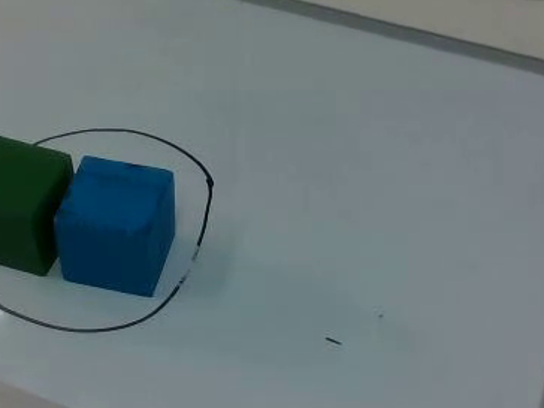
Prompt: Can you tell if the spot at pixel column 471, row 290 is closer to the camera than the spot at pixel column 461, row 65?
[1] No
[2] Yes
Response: [2]

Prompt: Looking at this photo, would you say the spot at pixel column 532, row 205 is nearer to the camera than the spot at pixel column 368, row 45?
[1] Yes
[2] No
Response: [1]

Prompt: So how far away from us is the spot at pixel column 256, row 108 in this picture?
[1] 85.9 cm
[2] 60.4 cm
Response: [2]

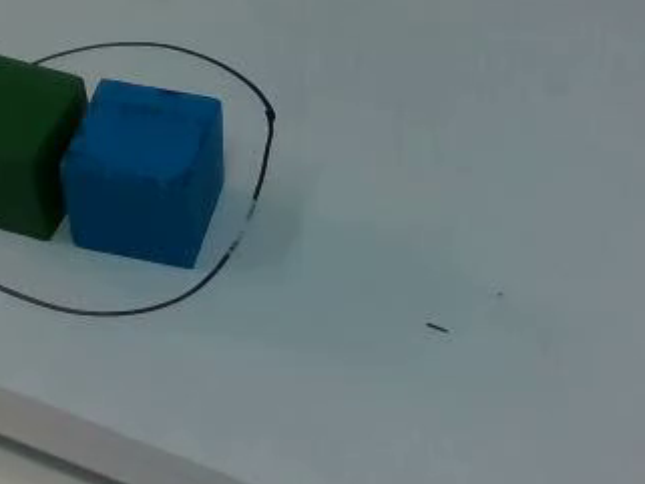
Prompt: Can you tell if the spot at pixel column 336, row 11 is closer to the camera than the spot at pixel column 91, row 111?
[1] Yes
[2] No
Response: [2]

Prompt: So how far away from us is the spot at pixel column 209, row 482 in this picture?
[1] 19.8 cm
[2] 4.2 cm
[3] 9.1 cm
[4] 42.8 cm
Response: [4]

